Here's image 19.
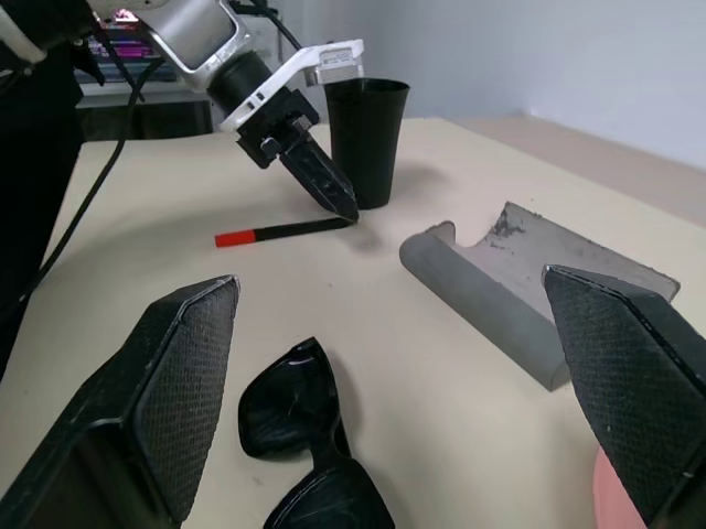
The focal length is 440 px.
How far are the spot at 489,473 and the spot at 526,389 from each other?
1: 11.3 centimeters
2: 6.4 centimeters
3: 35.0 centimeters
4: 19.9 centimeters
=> 2
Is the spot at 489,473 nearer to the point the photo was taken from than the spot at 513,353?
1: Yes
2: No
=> 1
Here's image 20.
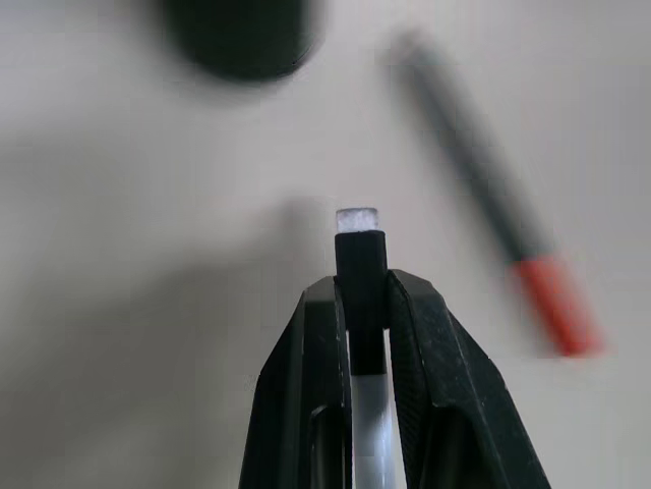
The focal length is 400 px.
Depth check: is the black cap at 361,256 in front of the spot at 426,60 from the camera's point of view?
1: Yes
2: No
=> 1
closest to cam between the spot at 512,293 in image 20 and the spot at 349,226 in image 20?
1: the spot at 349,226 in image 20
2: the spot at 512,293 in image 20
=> 1
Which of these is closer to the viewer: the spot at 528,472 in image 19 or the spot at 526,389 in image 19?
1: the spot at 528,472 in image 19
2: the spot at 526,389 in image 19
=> 1
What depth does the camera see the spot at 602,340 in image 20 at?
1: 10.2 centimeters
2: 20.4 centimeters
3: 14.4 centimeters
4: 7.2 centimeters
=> 3
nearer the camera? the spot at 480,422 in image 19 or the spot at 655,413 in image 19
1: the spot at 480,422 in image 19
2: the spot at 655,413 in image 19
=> 2
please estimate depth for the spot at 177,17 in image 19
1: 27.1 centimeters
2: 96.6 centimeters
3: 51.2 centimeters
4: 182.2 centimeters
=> 1
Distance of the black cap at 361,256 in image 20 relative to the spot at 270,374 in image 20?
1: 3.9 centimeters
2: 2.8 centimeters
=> 1
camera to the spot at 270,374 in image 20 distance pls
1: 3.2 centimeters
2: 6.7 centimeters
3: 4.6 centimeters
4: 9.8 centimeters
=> 2
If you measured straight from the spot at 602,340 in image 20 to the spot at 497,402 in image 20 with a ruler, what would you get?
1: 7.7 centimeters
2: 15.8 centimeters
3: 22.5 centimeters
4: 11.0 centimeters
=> 4
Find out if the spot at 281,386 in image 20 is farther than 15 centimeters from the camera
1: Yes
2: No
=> 2
